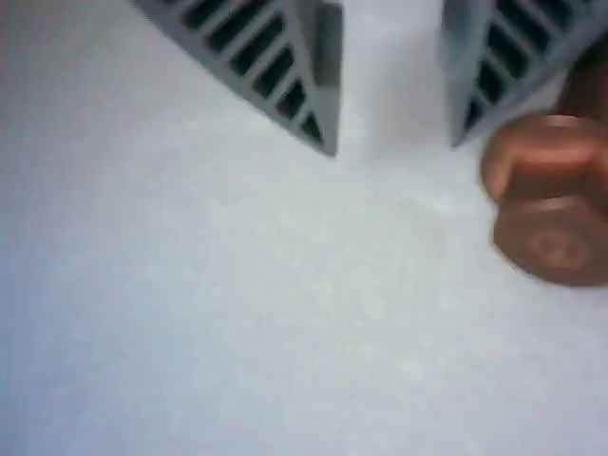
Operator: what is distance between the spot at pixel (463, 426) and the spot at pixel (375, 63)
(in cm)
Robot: ~18.9 cm
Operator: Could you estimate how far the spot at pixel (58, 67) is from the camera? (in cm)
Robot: ~9.9 cm
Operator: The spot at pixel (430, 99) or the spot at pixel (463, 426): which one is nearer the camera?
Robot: the spot at pixel (430, 99)
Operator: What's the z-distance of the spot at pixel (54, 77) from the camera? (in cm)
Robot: ~9.9 cm
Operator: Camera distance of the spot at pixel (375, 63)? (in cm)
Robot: ~12.4 cm
